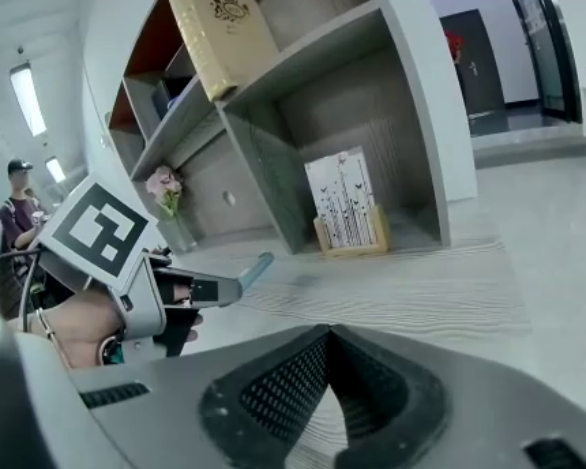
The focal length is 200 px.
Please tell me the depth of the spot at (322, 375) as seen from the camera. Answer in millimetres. 95 millimetres
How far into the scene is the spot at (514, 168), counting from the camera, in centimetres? 132.7 centimetres
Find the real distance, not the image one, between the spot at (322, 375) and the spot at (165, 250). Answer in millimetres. 1573 millimetres
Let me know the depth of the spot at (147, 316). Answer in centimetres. 13.3 centimetres
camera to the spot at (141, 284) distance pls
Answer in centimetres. 13.6 centimetres
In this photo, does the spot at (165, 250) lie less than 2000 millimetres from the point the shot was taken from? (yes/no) yes
